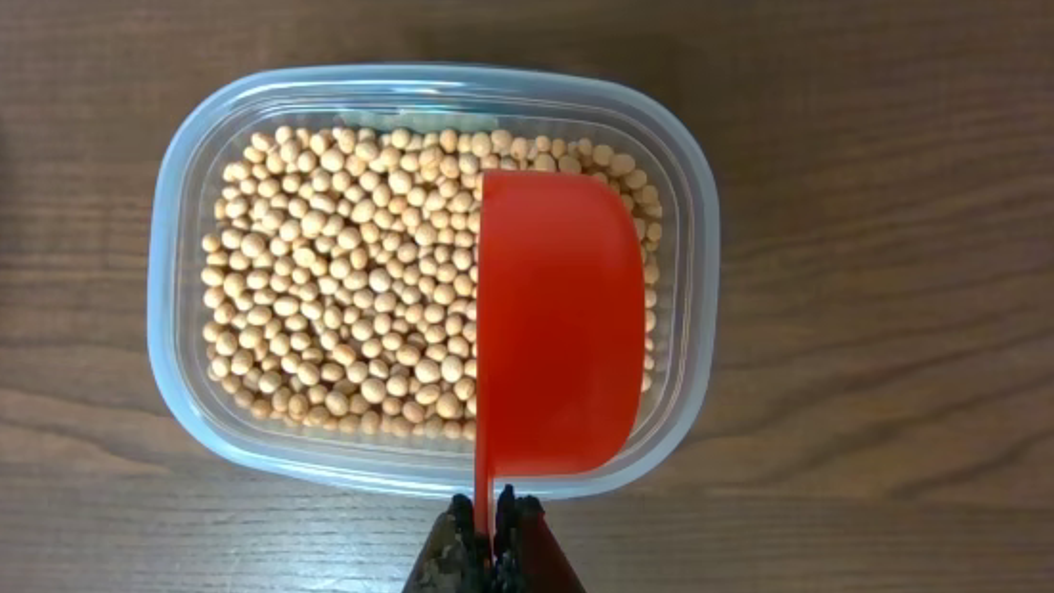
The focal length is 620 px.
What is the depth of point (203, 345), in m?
0.19
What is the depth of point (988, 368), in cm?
23.0
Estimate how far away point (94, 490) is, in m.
0.26
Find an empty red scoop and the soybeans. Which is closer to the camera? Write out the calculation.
Empty red scoop: pixel (561, 320), depth ≈ 9.8 cm
Soybeans: pixel (343, 280), depth ≈ 19.4 cm
Compare the depths: 9.8 < 19.4
Closer: empty red scoop
